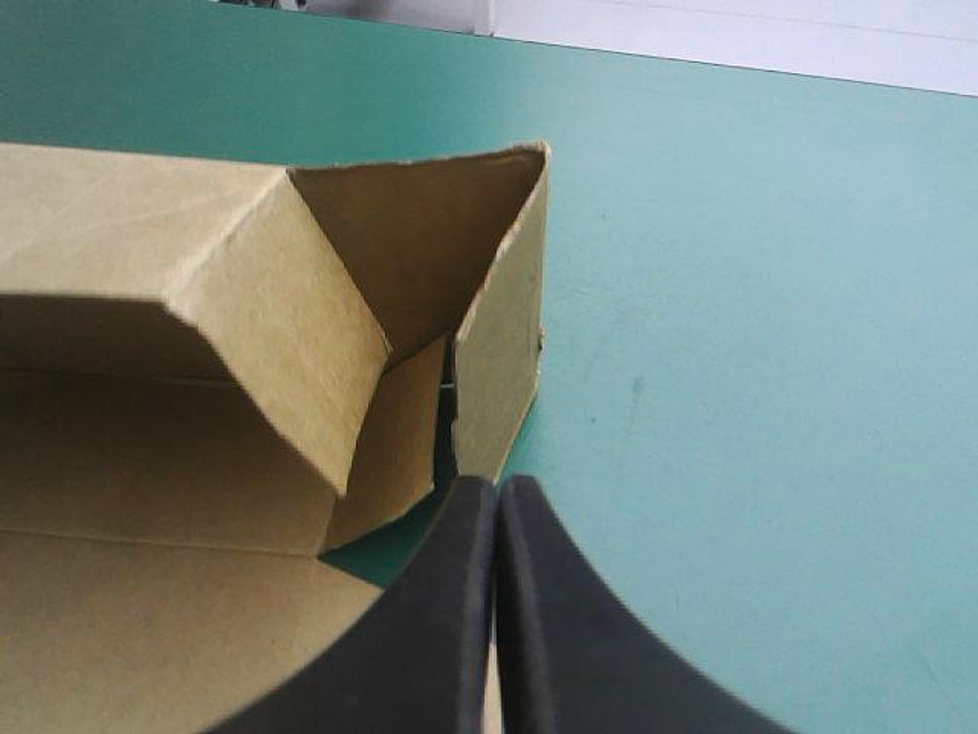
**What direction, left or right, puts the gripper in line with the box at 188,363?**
left

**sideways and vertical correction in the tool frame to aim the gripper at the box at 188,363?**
left 16.2 cm and down 8.6 cm

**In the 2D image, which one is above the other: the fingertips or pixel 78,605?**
the fingertips

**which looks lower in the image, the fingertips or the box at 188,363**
the fingertips

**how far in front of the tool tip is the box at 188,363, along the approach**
27.1 cm

